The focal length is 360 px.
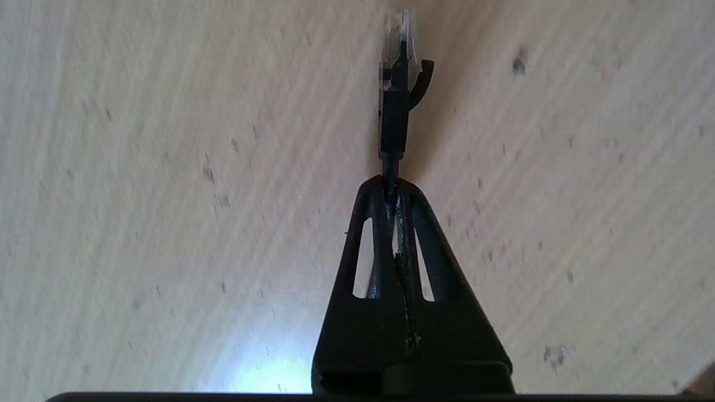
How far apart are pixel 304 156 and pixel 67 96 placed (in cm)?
8.0

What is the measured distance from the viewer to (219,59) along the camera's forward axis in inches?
4.63

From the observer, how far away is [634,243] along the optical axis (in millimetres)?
139

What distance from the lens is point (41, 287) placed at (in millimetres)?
144

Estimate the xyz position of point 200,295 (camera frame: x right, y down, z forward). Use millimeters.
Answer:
(-65, 37, 149)

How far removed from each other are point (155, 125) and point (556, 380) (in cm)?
20.8

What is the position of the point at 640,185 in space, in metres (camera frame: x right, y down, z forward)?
(0.101, -0.007, 0.128)

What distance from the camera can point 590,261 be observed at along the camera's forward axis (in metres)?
0.145

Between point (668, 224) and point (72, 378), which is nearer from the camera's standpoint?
point (668, 224)

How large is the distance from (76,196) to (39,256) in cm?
3.2

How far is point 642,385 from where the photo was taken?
17.6 cm

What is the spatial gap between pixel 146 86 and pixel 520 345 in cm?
18.4

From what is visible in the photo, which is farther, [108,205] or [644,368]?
[644,368]

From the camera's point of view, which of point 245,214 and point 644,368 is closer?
point 245,214

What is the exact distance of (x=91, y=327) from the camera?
15.1 cm

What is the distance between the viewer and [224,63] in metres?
0.118

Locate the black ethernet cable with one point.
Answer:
(394, 111)

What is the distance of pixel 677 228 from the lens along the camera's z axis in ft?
0.438
